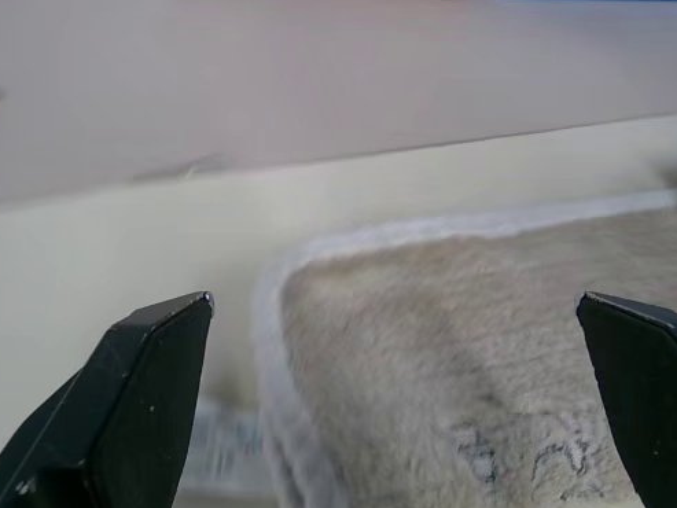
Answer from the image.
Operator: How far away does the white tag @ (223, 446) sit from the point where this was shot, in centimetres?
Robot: Approx. 13.4 cm.
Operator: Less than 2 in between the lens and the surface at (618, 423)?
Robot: No.
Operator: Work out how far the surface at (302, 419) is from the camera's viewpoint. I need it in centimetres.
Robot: Approx. 13.4 cm.
